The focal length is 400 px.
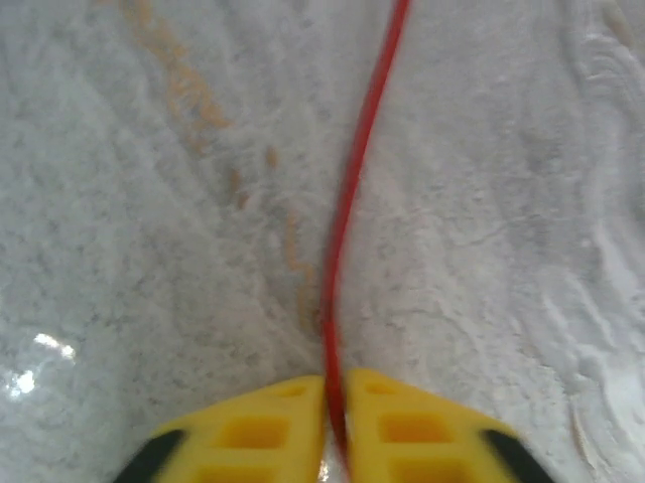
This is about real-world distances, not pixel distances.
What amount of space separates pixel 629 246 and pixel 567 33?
6.1 centimetres

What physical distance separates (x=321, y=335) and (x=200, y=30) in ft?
0.22

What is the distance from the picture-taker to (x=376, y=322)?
93 mm

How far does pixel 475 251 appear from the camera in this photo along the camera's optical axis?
0.322 feet

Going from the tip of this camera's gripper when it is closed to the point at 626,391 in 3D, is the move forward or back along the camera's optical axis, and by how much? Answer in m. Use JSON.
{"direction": "forward", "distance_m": 0.026}

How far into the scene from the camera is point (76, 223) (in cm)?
7.3

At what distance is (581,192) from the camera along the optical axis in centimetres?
10.5

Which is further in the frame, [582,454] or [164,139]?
[582,454]

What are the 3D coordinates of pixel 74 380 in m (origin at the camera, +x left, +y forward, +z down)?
(0.049, 0.076, 0.027)

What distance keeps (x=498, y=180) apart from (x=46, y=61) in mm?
97

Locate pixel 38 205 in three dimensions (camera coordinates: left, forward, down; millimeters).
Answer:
(53, 71, -7)

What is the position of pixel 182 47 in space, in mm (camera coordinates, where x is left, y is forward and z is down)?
(27, 75, -37)

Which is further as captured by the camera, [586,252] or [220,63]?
[586,252]

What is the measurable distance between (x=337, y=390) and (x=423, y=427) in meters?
0.03

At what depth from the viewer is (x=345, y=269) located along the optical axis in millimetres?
89

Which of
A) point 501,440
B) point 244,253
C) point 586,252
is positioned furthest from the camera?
point 586,252

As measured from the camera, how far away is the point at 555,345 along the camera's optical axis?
10.9cm

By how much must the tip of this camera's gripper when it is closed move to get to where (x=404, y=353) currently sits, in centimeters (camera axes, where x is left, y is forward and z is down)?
(-1.7, 0.3, -0.8)

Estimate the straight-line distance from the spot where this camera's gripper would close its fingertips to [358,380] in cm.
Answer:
1.4

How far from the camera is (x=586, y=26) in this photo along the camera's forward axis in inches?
3.90

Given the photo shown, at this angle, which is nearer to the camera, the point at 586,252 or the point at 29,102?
the point at 29,102

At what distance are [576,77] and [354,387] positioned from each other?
95 millimetres

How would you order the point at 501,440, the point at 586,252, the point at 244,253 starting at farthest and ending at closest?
the point at 586,252 → the point at 244,253 → the point at 501,440

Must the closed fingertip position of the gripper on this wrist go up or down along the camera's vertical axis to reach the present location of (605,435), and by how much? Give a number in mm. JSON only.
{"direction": "down", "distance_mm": 24}

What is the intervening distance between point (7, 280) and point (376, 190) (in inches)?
2.91

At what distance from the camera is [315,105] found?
83 millimetres

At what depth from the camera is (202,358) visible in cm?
8.3
